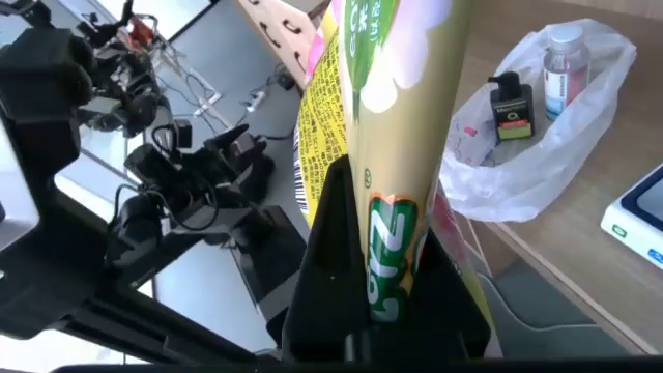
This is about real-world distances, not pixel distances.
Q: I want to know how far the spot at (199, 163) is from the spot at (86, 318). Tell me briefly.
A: Somewhere around 15.1 inches.
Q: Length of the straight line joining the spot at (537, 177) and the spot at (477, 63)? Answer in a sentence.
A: That's roughly 15.8 inches.
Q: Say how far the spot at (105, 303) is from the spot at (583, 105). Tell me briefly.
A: About 23.7 inches apart.
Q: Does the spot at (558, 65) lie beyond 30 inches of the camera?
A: No.
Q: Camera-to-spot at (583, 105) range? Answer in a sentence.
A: It's roughly 18.1 inches from the lens.
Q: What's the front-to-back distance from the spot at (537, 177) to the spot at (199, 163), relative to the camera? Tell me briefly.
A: About 5.9 inches further away.
